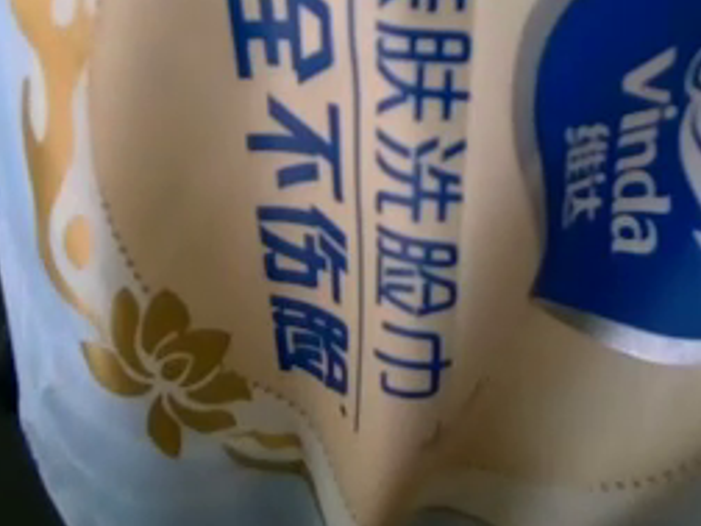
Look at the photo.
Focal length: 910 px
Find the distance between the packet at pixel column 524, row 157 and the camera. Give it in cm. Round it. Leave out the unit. 6
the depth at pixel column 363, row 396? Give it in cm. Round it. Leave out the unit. 6
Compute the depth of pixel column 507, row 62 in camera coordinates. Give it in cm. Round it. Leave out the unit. 5
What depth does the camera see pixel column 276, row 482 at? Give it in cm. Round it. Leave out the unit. 7
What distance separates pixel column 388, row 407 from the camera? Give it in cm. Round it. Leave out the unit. 6
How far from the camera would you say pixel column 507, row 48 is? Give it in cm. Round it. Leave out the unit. 5
